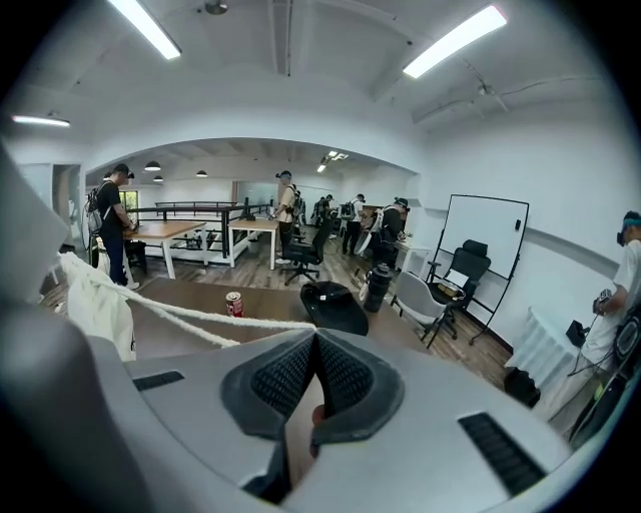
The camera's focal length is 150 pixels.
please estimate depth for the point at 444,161 The camera is 198.9 cm from the point at 444,161.
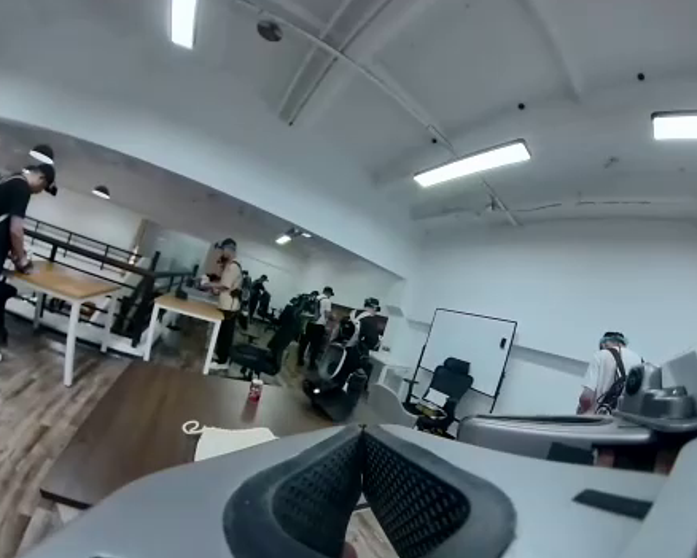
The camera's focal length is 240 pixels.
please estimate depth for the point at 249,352 The camera is 247.4 cm from the point at 249,352.
